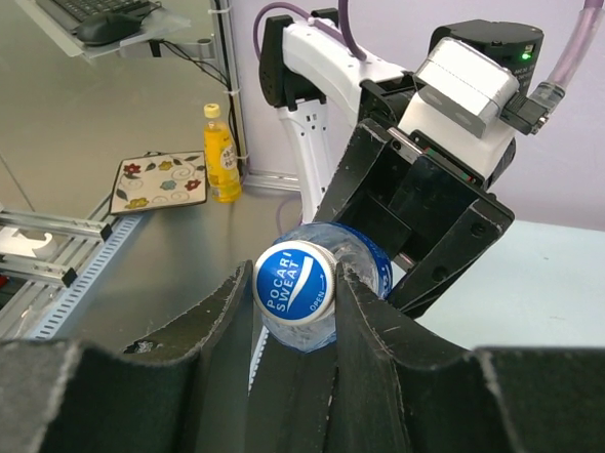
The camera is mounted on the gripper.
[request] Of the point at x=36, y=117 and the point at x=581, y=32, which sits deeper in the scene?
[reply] point at x=36, y=117
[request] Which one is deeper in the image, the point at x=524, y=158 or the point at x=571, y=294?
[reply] point at x=524, y=158
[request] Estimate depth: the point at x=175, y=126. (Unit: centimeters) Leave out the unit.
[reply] 102.3
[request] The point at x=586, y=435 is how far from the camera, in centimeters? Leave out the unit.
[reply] 3.0
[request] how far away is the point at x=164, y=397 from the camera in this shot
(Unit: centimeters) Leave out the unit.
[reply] 4.8
